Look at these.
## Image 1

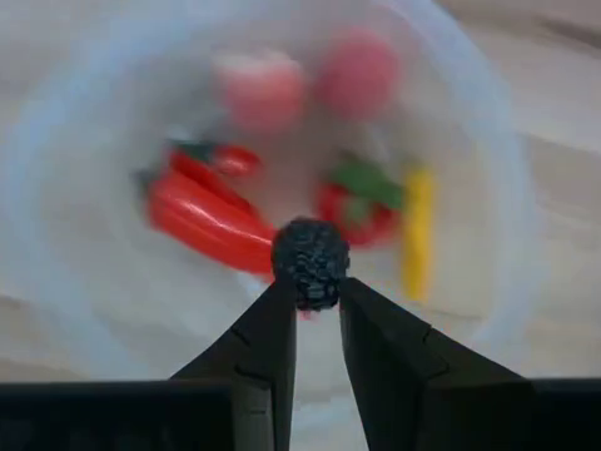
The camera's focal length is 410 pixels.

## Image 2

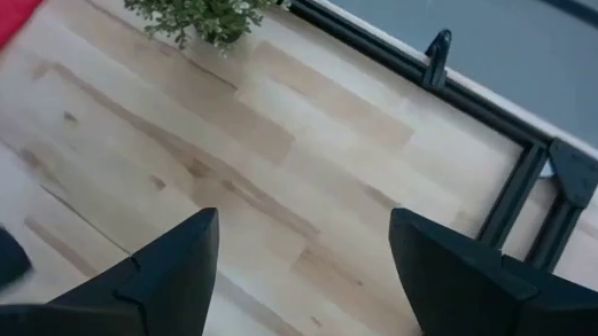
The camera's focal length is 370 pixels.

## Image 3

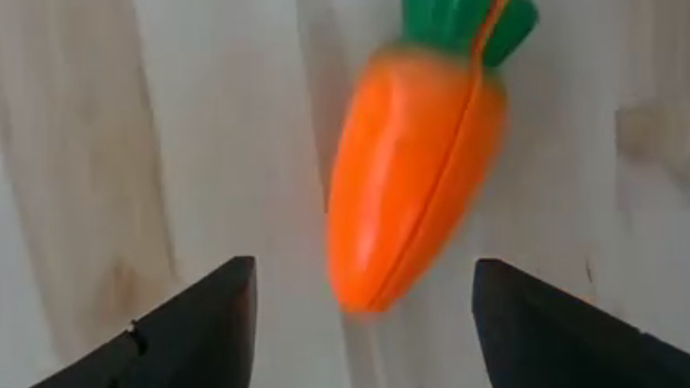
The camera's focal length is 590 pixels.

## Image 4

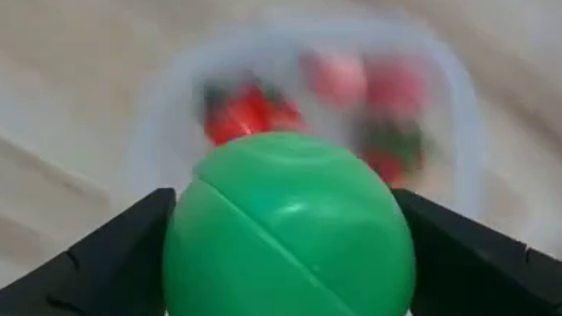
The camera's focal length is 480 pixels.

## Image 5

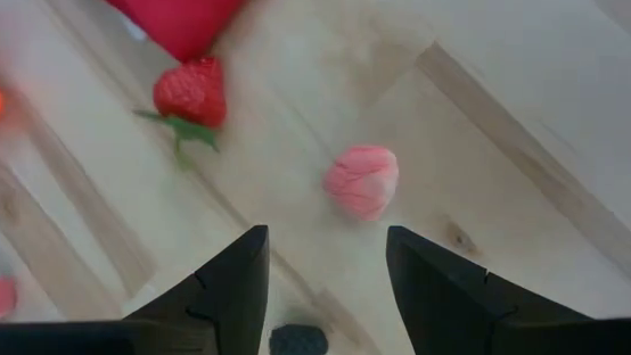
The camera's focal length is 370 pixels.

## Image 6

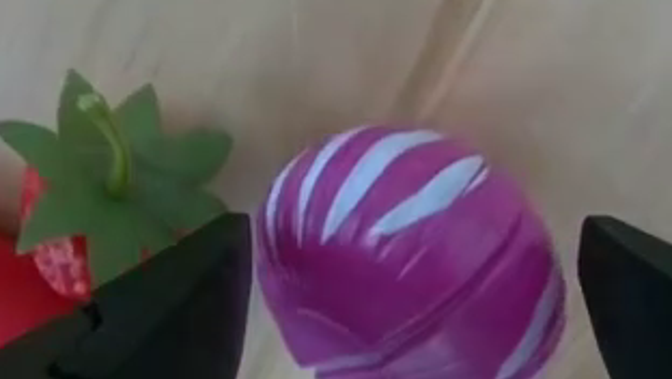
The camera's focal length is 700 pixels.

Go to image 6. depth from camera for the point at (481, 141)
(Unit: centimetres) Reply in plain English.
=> 14.6 cm.
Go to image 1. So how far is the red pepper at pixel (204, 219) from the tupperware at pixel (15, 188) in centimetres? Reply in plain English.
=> Roughly 9.4 cm in a straight line.
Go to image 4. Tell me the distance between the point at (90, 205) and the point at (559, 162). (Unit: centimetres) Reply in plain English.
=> About 29.0 cm apart.
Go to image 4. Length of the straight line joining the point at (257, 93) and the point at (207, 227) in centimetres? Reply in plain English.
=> About 18.2 cm apart.
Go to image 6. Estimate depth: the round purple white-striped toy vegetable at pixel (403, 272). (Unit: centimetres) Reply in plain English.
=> Roughly 10.8 cm.
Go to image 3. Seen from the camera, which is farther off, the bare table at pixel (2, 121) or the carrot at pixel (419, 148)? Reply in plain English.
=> The bare table is deeper.
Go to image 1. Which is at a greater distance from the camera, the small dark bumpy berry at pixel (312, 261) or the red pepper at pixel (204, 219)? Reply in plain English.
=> Looks like the red pepper.
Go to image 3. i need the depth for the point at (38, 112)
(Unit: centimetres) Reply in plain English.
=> Approximately 17.1 cm.
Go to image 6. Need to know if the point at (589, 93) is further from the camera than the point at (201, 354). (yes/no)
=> Yes.
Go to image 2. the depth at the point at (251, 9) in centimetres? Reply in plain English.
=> That's 36.2 cm.
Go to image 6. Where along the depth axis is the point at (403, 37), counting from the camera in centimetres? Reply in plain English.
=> Roughly 13.6 cm.
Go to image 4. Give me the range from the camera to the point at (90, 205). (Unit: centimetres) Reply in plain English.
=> Close to 26.9 cm.
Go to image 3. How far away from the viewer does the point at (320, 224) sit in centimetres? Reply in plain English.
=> About 19.1 cm from the camera.
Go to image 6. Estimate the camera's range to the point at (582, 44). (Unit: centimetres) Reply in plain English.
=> Maybe 13.6 cm.
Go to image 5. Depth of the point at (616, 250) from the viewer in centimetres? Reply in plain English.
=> About 14.4 cm from the camera.
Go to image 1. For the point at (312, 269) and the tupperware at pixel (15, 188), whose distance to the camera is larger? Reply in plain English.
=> Looks like the tupperware at pixel (15, 188).
